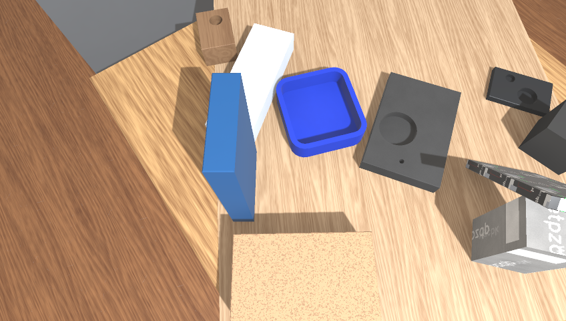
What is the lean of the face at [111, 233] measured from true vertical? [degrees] 90 deg
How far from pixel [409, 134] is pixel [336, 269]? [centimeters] 19 cm
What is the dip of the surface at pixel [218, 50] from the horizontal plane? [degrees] 89 deg
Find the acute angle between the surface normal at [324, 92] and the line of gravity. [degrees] 0 deg
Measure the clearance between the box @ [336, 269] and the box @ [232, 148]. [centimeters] 2 cm
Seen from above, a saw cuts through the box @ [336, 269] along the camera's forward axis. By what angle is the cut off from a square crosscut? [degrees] 1 deg
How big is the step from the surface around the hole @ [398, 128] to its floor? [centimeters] 1 cm
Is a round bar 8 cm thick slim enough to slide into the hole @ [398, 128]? No
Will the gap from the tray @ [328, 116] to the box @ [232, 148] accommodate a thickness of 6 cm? No
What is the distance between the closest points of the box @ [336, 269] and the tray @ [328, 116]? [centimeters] 10 cm
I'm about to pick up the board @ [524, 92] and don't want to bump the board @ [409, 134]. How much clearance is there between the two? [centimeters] 4 cm
